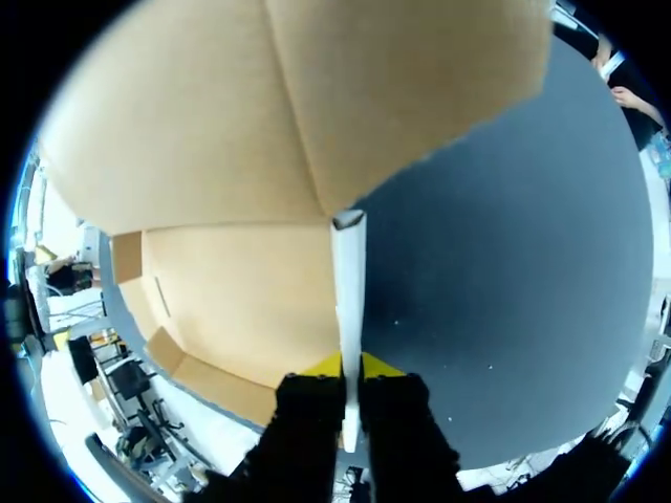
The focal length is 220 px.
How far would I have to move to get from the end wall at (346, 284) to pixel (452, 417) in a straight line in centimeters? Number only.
17.0
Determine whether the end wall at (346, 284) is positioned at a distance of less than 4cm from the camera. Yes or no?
no
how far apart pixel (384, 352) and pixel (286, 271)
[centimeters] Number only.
9.3
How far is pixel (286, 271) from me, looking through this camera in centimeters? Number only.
11.2
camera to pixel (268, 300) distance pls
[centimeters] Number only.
12.0
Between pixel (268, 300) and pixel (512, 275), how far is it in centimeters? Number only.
16.7
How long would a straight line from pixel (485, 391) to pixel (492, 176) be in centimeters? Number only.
17.1
